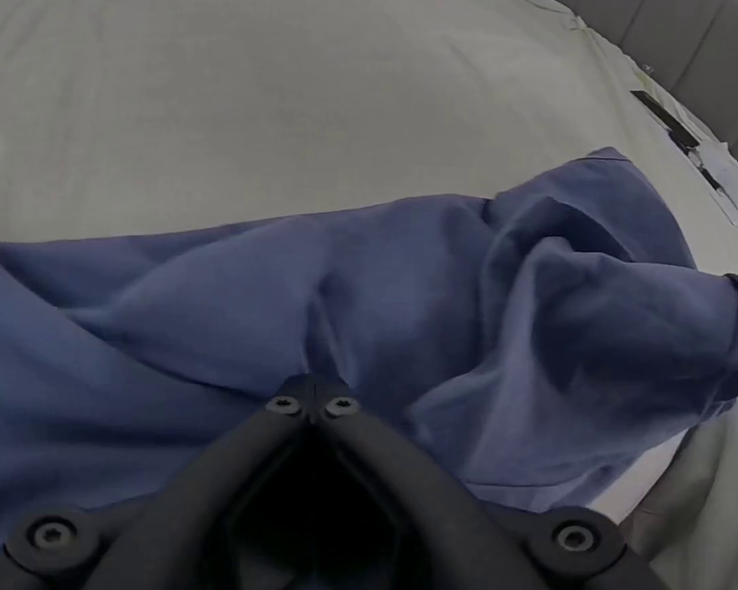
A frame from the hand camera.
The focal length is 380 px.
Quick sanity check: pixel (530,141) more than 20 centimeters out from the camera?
Yes.
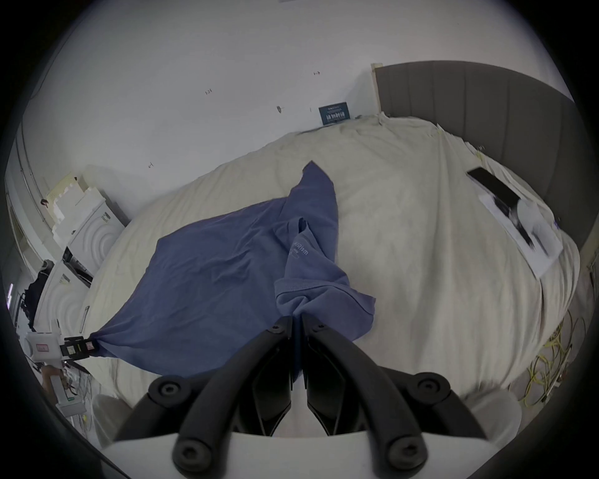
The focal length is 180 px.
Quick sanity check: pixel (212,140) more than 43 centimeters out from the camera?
Yes.
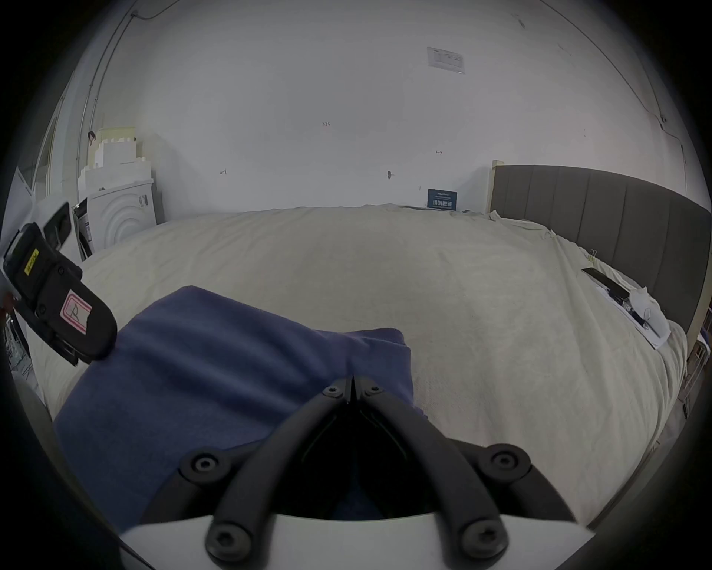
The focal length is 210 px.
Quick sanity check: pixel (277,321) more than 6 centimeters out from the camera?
Yes.
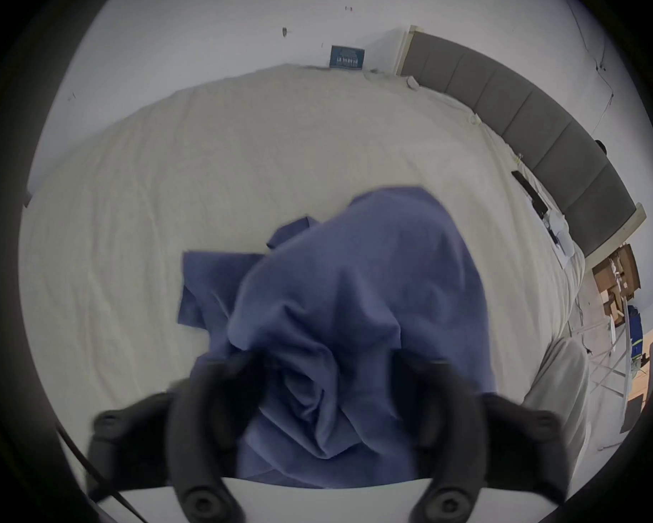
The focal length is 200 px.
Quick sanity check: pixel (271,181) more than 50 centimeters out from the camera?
No.
